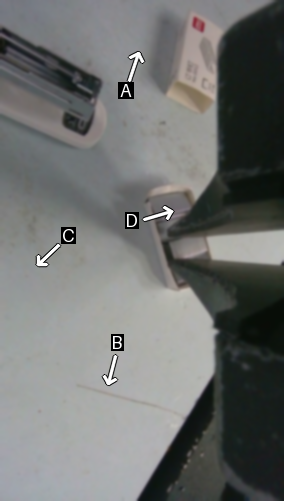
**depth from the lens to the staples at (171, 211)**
15.9 cm

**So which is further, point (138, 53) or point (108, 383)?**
point (138, 53)

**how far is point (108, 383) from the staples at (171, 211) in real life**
10.7 cm

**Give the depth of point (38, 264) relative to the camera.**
12.8 cm

